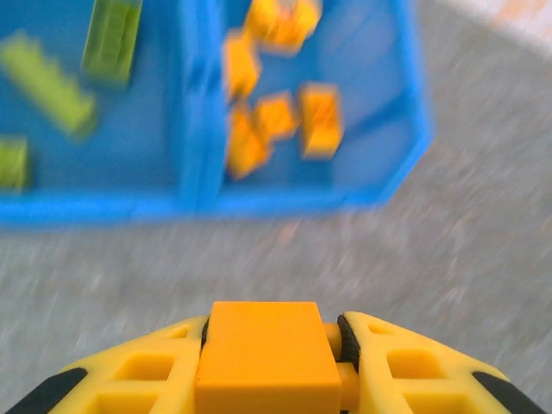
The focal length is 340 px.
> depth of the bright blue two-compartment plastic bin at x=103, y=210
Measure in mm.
203 millimetres.
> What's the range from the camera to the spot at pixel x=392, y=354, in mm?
70 millimetres.
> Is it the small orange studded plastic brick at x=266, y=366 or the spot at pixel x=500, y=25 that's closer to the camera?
The small orange studded plastic brick at x=266, y=366.
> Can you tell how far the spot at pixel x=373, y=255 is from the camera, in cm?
33.4 centimetres.
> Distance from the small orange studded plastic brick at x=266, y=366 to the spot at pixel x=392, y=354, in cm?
2.6 centimetres.
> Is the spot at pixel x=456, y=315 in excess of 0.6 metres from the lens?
No.
